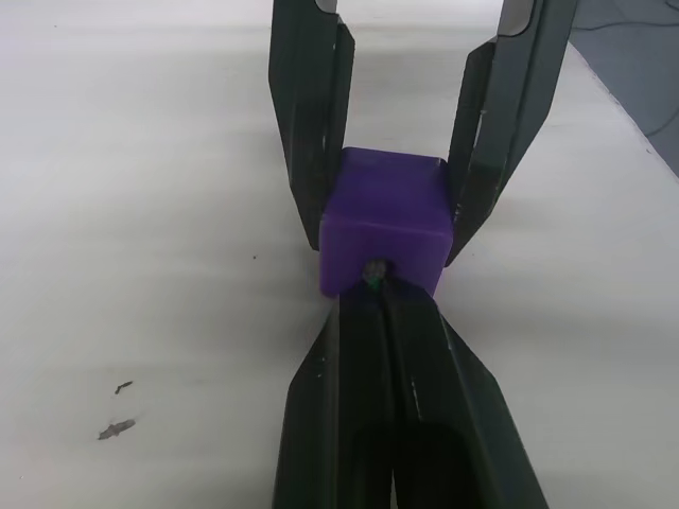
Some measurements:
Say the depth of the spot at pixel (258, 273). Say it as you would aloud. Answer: One hundred twenty-one millimetres
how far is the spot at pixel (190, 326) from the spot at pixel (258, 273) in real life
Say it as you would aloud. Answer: Twenty-four millimetres
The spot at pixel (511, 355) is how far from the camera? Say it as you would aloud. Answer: One hundred four millimetres
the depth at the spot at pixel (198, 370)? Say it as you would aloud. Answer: One hundred two millimetres
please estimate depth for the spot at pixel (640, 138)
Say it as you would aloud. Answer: One hundred sixty-nine millimetres
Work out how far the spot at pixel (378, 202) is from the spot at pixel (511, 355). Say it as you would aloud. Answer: Fifty-one millimetres
